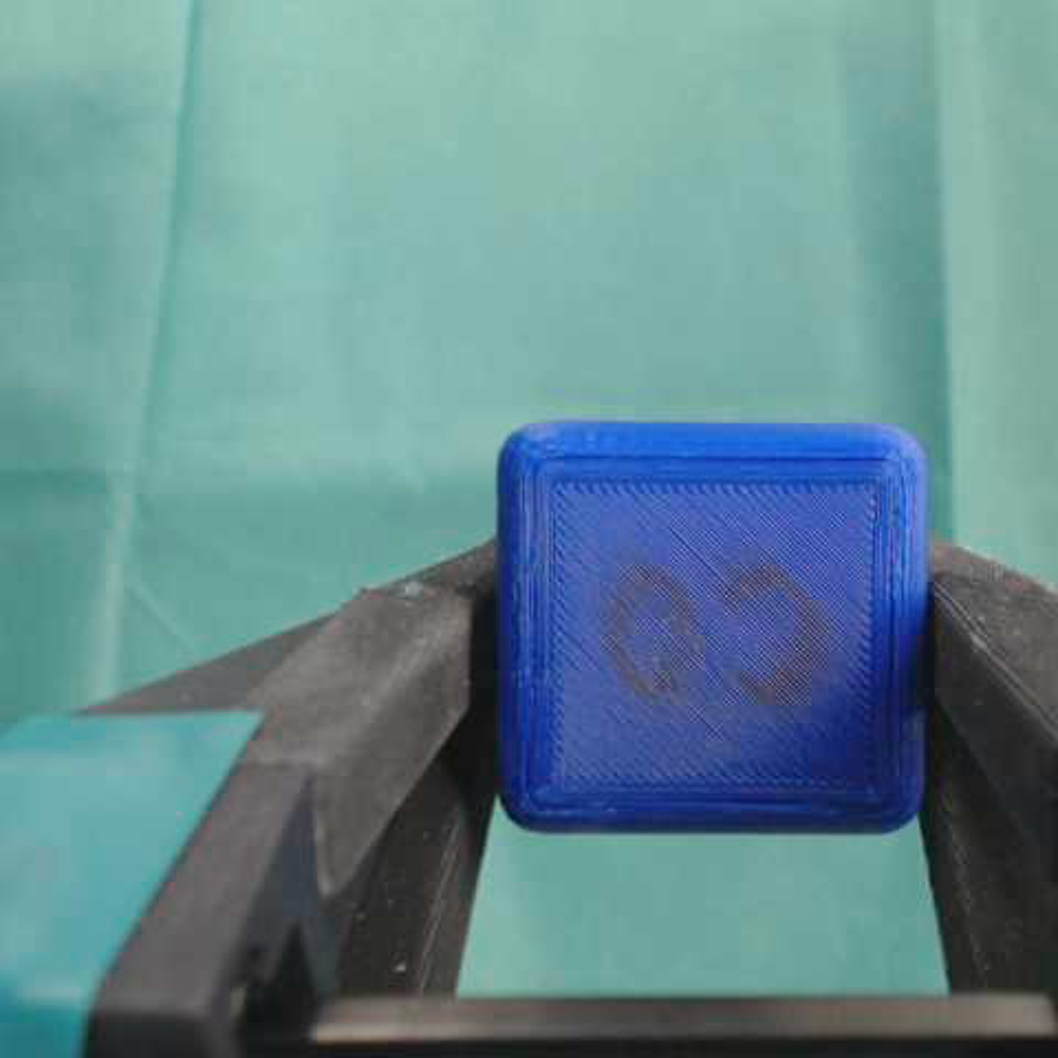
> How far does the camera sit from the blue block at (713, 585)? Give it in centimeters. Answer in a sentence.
I'd estimate 13.8cm.
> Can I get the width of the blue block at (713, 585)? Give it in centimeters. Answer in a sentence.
That'd be about 4.2cm.
